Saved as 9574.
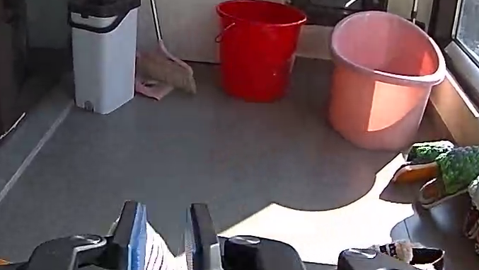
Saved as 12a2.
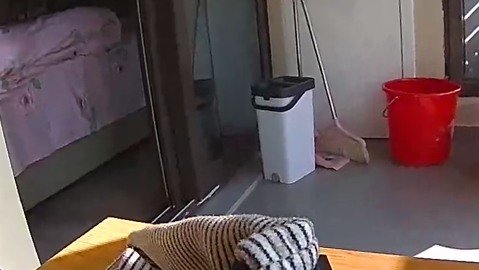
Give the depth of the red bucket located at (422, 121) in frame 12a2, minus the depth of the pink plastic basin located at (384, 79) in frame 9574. 0.38 metres
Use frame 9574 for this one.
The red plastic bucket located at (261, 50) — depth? approximately 1.87 metres
